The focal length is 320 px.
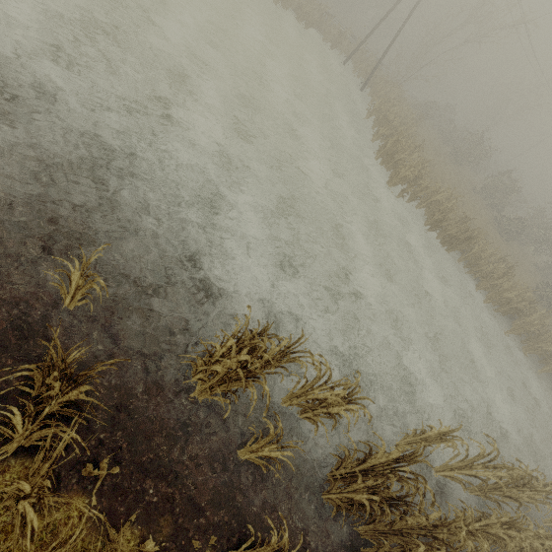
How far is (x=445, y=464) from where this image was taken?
25.2 ft

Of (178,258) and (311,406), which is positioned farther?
(178,258)

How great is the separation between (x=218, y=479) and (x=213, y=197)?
233 inches

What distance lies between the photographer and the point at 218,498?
181 inches

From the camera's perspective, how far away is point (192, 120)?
29.6 feet

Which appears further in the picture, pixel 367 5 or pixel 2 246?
pixel 367 5

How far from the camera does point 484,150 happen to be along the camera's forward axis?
31106mm

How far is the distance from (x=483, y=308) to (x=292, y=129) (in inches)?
513

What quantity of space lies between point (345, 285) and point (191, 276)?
5171mm

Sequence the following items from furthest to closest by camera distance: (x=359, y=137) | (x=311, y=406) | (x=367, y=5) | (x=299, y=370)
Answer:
1. (x=367, y=5)
2. (x=359, y=137)
3. (x=299, y=370)
4. (x=311, y=406)

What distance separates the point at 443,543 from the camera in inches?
188

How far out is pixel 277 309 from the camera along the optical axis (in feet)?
24.1

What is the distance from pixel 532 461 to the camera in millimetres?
11373

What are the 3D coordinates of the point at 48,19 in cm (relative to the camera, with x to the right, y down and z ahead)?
(-562, -636, 729)

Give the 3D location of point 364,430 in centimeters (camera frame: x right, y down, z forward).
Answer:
(191, 335, 714)

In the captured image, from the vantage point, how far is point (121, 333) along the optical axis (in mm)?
4823

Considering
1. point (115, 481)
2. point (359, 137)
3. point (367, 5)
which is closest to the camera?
point (115, 481)

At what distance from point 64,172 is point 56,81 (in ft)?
8.73

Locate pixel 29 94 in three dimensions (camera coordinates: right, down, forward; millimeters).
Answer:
(-4877, -3596, 5871)

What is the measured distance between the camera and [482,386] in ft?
39.2

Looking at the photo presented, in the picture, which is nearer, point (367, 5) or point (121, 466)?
point (121, 466)

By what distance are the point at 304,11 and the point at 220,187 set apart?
80.8ft

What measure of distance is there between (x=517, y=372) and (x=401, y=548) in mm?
13291
